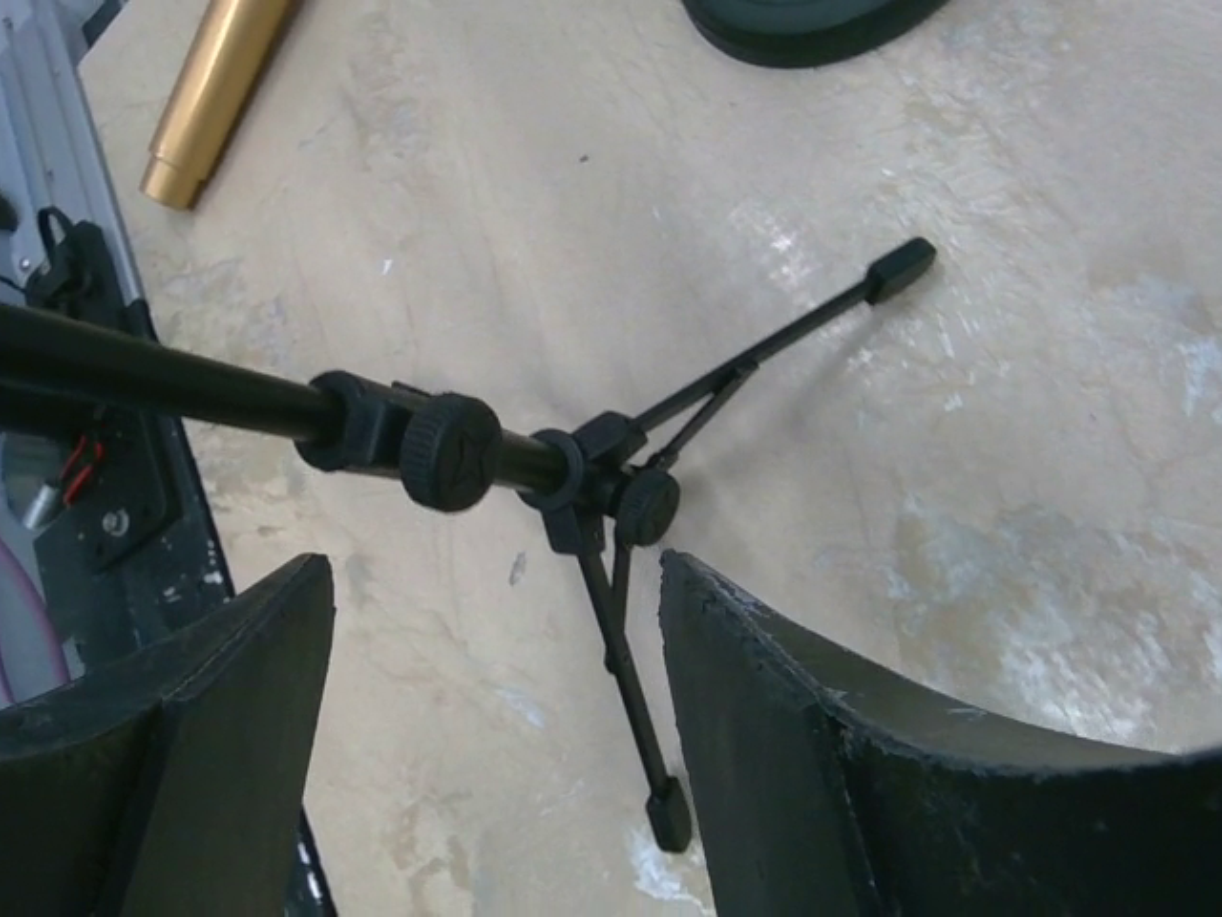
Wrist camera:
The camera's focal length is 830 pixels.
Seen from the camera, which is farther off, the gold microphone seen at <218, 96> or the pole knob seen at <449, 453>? gold microphone
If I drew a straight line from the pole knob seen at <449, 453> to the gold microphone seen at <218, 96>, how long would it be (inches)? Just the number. 13.5
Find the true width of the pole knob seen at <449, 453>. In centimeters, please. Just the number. 1.9
